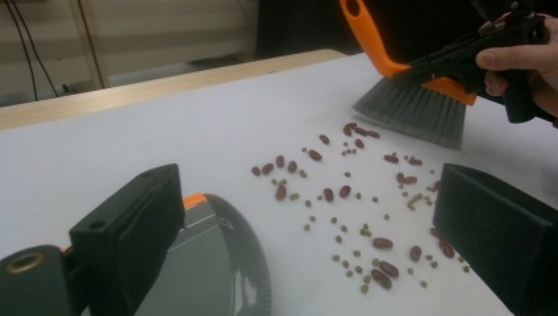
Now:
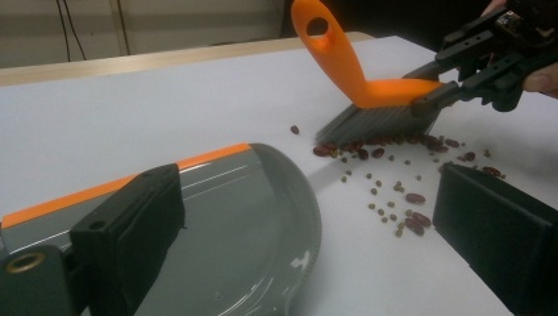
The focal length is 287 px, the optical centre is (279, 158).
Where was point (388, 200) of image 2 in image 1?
[354, 249]
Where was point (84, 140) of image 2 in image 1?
[17, 204]
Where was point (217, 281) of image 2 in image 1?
out of view
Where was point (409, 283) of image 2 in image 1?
out of view
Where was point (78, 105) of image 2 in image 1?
[14, 161]
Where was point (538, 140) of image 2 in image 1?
[506, 160]
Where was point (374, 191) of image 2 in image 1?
[339, 239]
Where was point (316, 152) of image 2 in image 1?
[278, 196]
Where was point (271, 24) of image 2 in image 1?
[246, 43]
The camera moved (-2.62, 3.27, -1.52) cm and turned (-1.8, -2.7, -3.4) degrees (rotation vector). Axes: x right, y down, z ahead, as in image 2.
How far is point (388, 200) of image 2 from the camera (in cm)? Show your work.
In image 1: (354, 249)
Lens distortion: small
With the camera's turn undone = (354, 249) rotated by (1.8, 2.7, 3.4) degrees = (363, 245)
Disparity in y = 245 - 200 = 45 px
Pixels from centre = 245 - 158 = 87 px
Depth = (focal length × move down - pixels from centre × move ahead) / disparity = (287 × 3.27 - 87 × (-1.52)) / 45 = (938.49 - (-132.24)) / 45 = 1070.73 / 45 = 23.8 cm
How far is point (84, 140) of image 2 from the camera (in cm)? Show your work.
In image 1: (17, 204)
Lens distortion: small
With the camera's turn undone = (17, 204) rotated by (1.8, 2.7, 3.4) degrees = (40, 179)
Disparity in x = 40 - 84 = -44 px
Pixels from centre = 40 - 279 = -239 px
Depth = (focal length × move right - pixels from centre × move ahead) / disparity = (287 × (-2.62) - (-239) × (-1.52)) / (-44) = (-751.94 - 363.28) / (-44) = -1115.22 / (-44) = 25.3 cm
